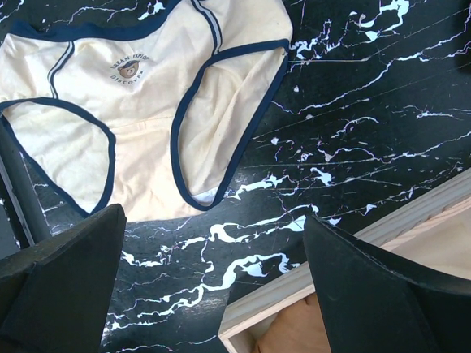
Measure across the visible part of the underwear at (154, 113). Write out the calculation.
Physical size ≈ 18.4 cm
Endpoints: (136, 27), (176, 217)
Size in pixels = √((176 - 136)² + (217 - 27)²) = 194 px
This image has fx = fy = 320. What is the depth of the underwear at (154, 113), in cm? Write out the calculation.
Distance = focal length × physical size / size in pixels = 320 × 18.4 / 194 = 30.4 cm
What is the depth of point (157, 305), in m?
0.331
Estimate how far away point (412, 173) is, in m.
0.271
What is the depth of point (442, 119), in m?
0.262
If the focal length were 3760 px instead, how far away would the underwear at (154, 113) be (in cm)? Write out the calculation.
Distance = focal length × physical size / size in pixels = 3760 × 18.4 / 194 = 356.6 cm
